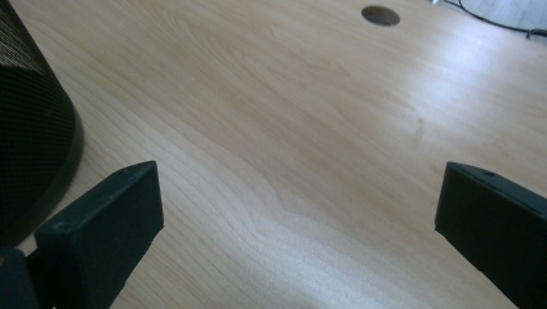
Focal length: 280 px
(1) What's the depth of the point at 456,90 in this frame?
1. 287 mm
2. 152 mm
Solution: 1.
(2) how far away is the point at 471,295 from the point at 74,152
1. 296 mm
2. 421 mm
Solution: 1.
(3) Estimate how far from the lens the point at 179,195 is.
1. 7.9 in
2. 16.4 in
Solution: 1.
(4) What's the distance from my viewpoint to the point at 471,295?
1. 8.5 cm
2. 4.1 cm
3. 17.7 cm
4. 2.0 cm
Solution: 3.
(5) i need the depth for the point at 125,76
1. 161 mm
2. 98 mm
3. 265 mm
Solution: 3.
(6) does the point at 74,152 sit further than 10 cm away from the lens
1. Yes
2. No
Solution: 1.
